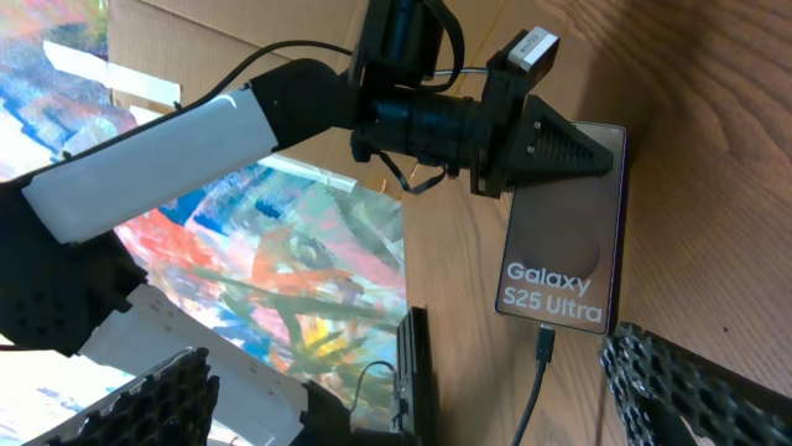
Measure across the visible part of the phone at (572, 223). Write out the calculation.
Real size ≈ 7.9 cm
Edges: (511, 214), (623, 232)
Size in pixels = √((623 − 511)² + (232 − 214)²) = 113 px
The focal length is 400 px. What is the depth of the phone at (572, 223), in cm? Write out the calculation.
Distance from the camera = focal length × real size / size in pixels = 400 × 7.9 / 113 = 28.0 cm
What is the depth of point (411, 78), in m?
0.327
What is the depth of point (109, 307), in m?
0.315
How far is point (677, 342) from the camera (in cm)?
23.0
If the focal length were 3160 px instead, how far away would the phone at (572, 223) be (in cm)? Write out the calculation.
Distance from the camera = focal length × real size / size in pixels = 3160 × 7.9 / 113 = 220.9 cm
